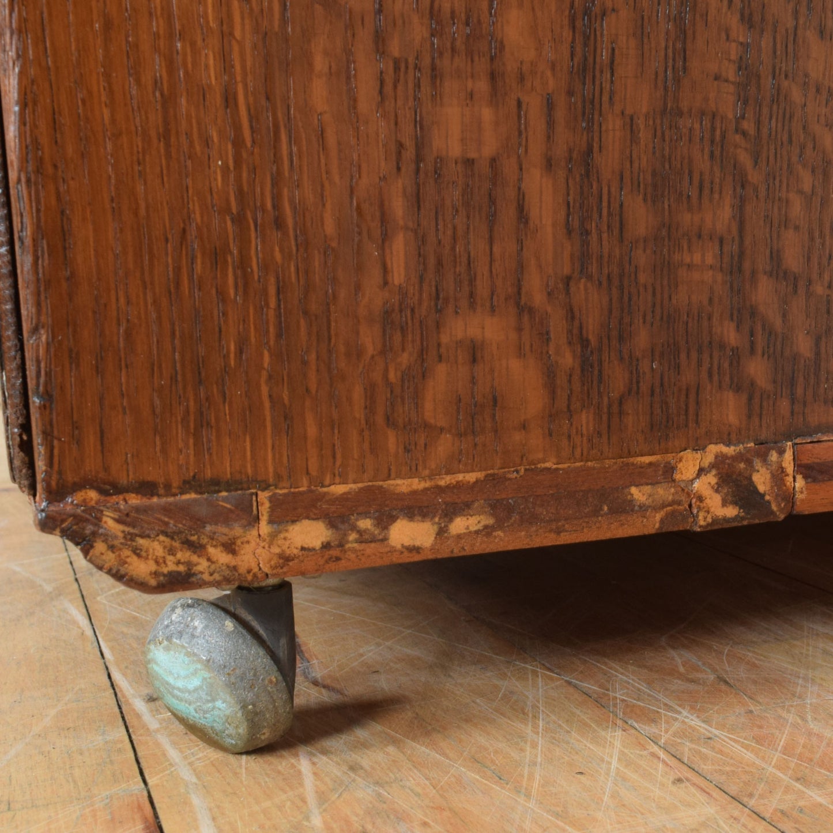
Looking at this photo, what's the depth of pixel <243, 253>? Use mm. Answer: The depth is 398 mm.
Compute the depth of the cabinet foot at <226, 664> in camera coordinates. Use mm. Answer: The cabinet foot at <226, 664> sits about 426 mm away.
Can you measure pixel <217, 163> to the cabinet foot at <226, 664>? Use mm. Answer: My estimate is 151 mm.
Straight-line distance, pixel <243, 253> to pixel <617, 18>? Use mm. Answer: Estimated: 137 mm.
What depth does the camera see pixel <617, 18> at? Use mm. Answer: 427 mm from the camera.
